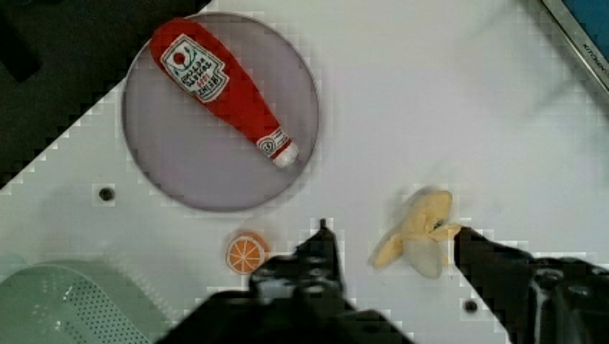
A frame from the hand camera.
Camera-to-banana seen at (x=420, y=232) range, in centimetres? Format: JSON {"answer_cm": 53.9}
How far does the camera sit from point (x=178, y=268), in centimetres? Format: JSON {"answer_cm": 54.2}
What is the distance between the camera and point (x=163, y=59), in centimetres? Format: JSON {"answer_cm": 48.5}
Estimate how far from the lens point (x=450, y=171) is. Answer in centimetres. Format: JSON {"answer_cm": 55.3}
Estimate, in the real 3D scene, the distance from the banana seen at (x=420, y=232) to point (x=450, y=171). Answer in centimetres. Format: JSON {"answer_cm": 8.6}
